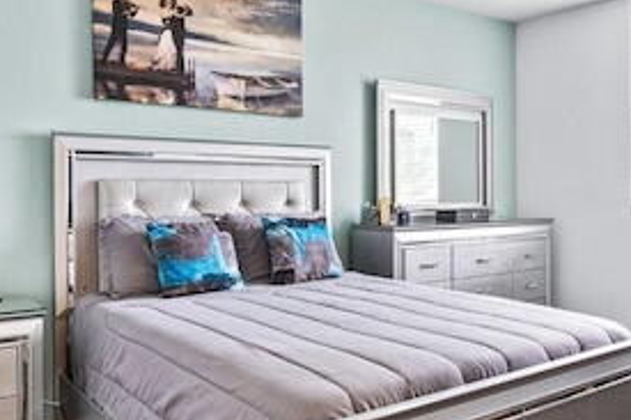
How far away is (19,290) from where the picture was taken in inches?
131

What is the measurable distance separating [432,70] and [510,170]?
1.19m

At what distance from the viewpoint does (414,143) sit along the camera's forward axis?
4.80 meters

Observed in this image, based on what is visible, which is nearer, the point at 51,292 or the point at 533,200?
the point at 51,292

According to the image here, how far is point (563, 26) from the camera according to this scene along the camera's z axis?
5.03 m

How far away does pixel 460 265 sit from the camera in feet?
14.5

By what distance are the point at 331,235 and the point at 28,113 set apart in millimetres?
1767

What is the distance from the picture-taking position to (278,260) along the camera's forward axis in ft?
11.5

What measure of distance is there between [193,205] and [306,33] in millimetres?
1376

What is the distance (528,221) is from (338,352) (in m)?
3.31

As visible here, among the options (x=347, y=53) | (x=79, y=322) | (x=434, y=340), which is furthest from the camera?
(x=347, y=53)

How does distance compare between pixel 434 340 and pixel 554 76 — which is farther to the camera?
pixel 554 76

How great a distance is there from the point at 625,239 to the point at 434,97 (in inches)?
69.2

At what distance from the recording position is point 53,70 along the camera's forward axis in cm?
343

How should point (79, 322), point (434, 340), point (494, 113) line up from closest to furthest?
point (434, 340) < point (79, 322) < point (494, 113)

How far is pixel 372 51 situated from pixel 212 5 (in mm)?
1248

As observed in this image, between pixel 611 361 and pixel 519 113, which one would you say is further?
pixel 519 113

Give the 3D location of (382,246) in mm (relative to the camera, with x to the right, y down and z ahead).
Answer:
(443, 230, 4171)

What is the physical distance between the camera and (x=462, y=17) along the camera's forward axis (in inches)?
200

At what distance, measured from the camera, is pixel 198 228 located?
11.0ft

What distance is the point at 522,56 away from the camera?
539 centimetres

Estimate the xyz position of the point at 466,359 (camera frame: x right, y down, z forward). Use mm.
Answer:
(479, 462, 2014)

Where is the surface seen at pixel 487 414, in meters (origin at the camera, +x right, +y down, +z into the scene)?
(0.51, 0.60, 1.90)
